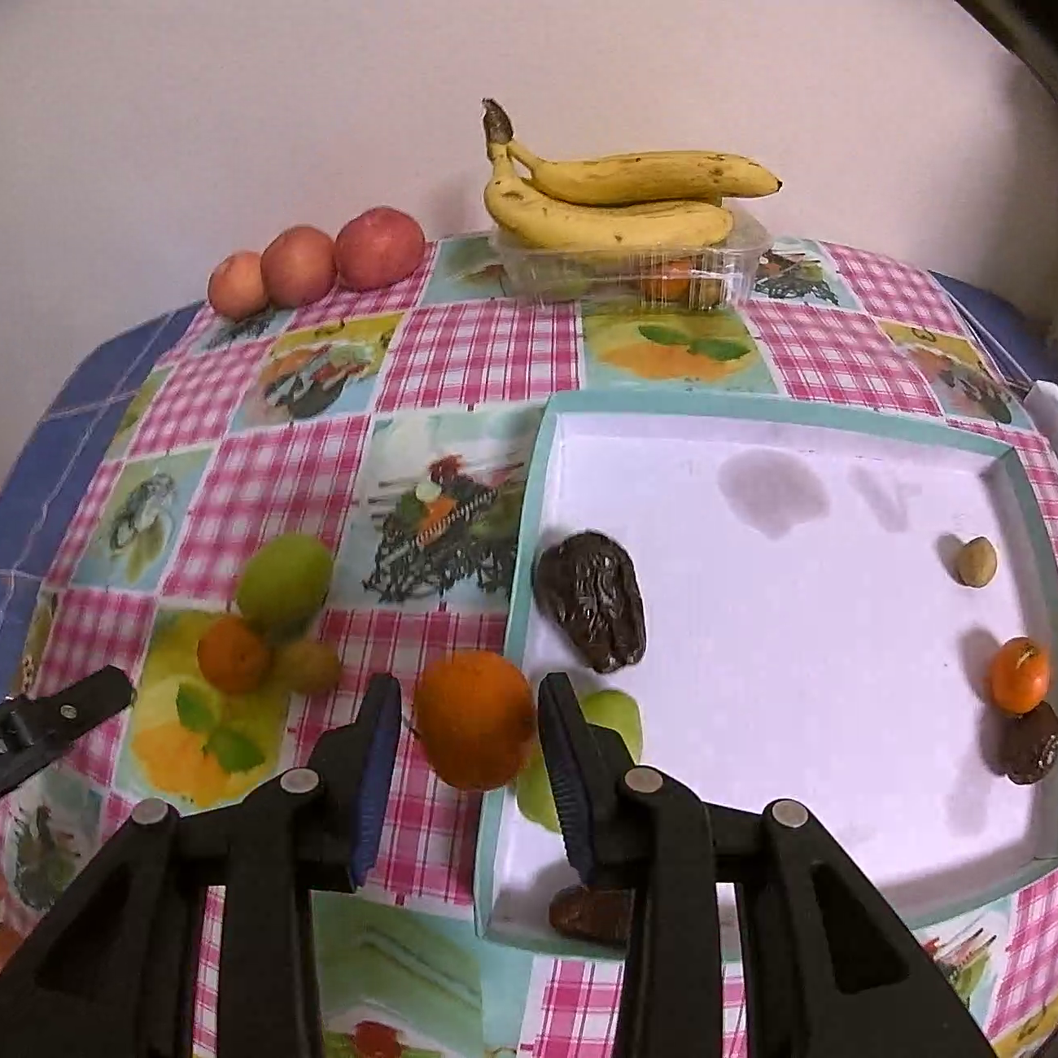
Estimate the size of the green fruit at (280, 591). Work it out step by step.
True size: about 4.9 cm
Edge pixels: (262, 632), (306, 535)
Size in the image = sqrt((306 - 262)^2 + (632 - 535)^2) = 107 px
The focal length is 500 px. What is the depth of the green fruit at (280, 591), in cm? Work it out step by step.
Depth = focal length * true size / size in the image = 500 * 4.9 / 107 = 22.9 cm
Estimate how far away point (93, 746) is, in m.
0.225
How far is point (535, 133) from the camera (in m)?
0.305
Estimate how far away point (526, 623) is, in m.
0.189
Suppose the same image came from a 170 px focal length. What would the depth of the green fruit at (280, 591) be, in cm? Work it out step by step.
Depth = focal length * true size / size in the image = 170 * 4.9 / 107 = 7.8 cm
